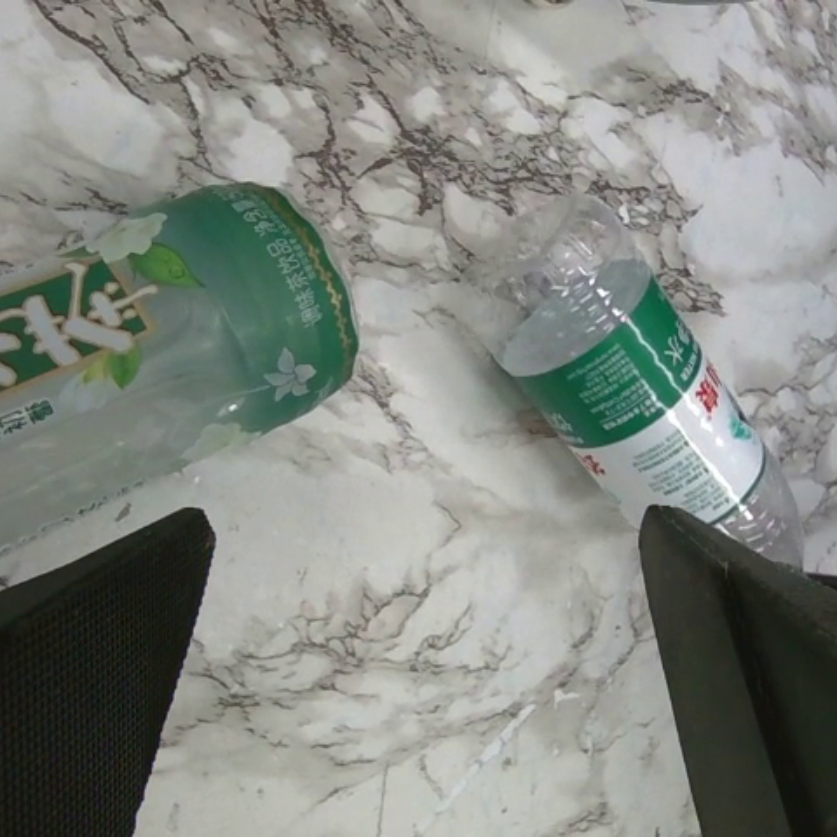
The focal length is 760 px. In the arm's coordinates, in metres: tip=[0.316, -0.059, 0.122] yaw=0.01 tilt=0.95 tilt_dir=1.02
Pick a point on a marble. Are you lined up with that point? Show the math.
Marble: pixel (419, 696)
Going straight down, the gripper lands at: (219, 452)
Error right in the picture ~ 0.077 m
Error up in the picture ~ -0.106 m
Picture right, in the arm's axes = (cos(yaw), sin(yaw)) = (cos(0.01), sin(0.01)) = (1.000, 0.010)
Picture up, in the arm's axes = (-sin(yaw), cos(yaw)) = (-0.010, 1.000)
Move = error right * picture right + error up * picture up = 0.077 * (1.000, 0.010) + (-0.106) * (-0.010, 1.000) = (0.078, -0.105) m
Goal = tip + move = (0.316, -0.059) + (0.078, -0.105) = (0.394, -0.164) m
Distance to move = sqrt(0.078**2 + (-0.105)**2) = 0.131 m
Lined up (within 0.02 m)? 0.131 >= 0.02, so no
